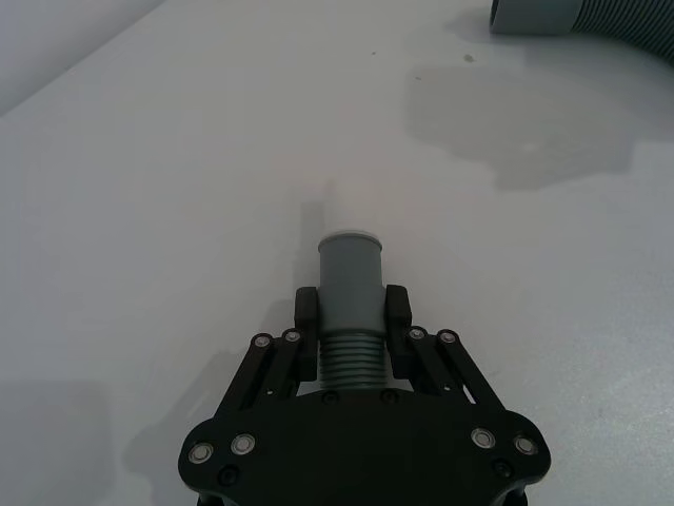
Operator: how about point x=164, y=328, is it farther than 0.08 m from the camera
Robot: yes
